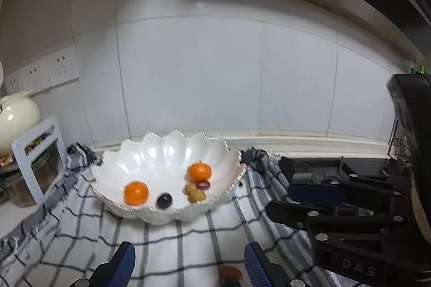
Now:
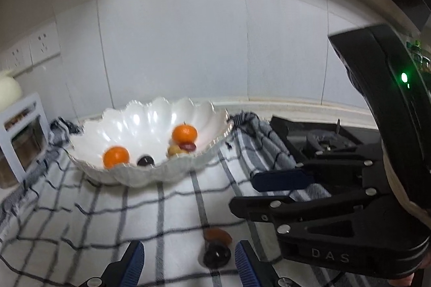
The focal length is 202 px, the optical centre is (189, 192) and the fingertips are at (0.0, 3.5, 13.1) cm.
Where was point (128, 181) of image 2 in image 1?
[151, 220]
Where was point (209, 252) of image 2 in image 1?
out of view
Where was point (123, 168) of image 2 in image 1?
[148, 211]
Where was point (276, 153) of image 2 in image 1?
[283, 195]
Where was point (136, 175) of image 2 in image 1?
[159, 216]
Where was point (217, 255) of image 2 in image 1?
out of view
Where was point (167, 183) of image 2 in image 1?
[185, 221]
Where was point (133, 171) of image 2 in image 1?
[157, 213]
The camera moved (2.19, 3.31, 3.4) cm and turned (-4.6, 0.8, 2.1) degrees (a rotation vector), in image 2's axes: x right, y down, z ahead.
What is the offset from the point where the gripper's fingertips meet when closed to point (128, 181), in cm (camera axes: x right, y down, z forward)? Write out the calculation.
In image 1: (151, 220)
Lens distortion: small
With the camera's turn undone = (151, 220) rotated by (4.6, -0.8, -2.1) degrees = (149, 205)
Parallax in y = 205 - 181 = 24 px
Pixels from centre = 205 - 192 = 13 px
Depth = (focal length * move down - pixels from centre * move ahead) / parallax = (202 * 3.31 - 13 * 3.4) / 24 = (668.62 - 44.2) / 24 = 624.42 / 24 = 26.0 cm
Right of the camera: about -8.0 cm
Down from the camera: about -1.5 cm
Offset = (right, down, depth) - fingertips = (-8.0, -1.5, 26.0) - (0.0, 3.5, 13.1) = (-8.0, -5.0, 12.9) cm
Would the fingertips close on that exact spot? no
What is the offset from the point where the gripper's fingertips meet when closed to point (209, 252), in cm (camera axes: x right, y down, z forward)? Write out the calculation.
In image 1: out of view, so can't triangulate
Depth by eye: about 18.9 cm
Right of the camera: about 2.0 cm
Down from the camera: about 5.8 cm
Offset = (right, down, depth) - fingertips = (2.0, 5.8, 18.9) - (0.0, 3.5, 13.1) = (2.0, 2.3, 5.8) cm
Would the fingertips close on that exact spot? no
